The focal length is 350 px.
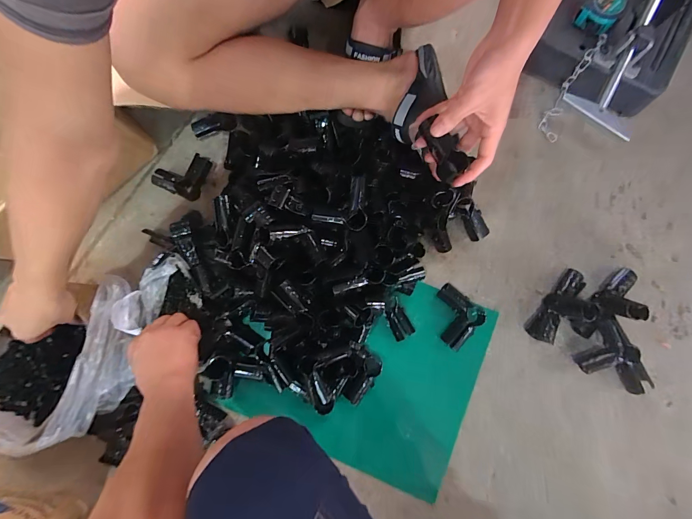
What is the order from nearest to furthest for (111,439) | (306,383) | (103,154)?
(103,154)
(306,383)
(111,439)

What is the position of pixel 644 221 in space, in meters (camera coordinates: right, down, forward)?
(0.514, -0.066, 0.599)

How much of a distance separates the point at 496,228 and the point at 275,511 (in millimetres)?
527

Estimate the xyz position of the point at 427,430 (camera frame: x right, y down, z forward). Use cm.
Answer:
(13.5, 27.9, 58.2)

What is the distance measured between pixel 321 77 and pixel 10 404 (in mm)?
692

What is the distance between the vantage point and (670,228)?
0.585 m

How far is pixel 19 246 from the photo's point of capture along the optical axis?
385 mm

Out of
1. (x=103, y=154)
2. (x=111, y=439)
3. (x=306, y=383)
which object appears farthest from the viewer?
(x=111, y=439)

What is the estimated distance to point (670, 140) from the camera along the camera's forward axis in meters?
0.630

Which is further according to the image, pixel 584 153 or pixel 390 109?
pixel 584 153

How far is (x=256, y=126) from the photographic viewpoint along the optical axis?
62.3cm

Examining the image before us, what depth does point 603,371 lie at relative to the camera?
558mm

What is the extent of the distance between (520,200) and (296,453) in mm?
544

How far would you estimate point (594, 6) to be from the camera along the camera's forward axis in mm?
539

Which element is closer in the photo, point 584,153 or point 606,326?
point 606,326

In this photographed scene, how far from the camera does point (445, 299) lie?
22.91 inches

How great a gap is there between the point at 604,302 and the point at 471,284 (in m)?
0.202

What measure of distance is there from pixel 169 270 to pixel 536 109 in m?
0.706

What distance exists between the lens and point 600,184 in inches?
23.74

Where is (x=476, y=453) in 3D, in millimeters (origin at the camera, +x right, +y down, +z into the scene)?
(209, 308, 568)

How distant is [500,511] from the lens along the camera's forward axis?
53.4cm

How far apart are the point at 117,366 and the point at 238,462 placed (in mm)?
388

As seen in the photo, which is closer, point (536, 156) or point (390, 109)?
point (390, 109)
